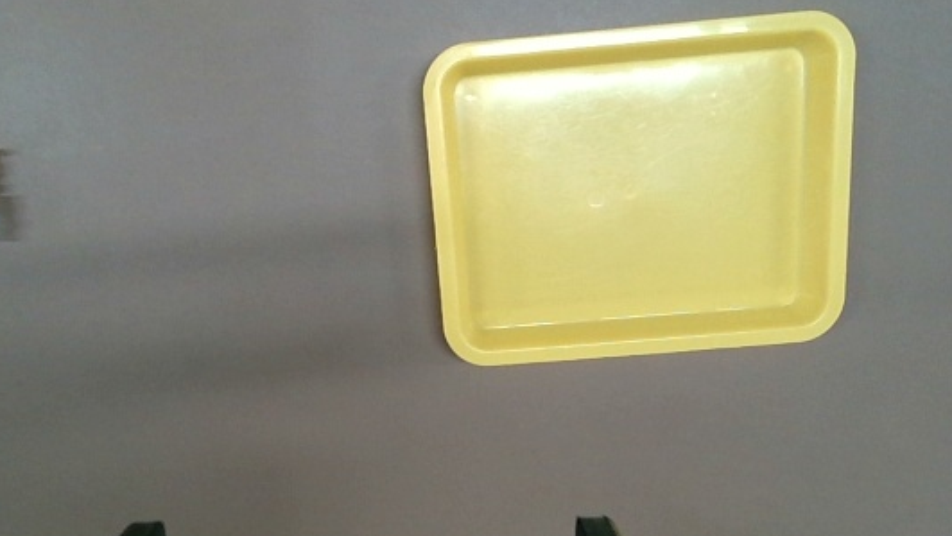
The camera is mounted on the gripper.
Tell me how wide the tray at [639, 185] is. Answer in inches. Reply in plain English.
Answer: 13.0 in wide.
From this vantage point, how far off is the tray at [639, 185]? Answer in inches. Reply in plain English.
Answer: Looks like 22.8 in.
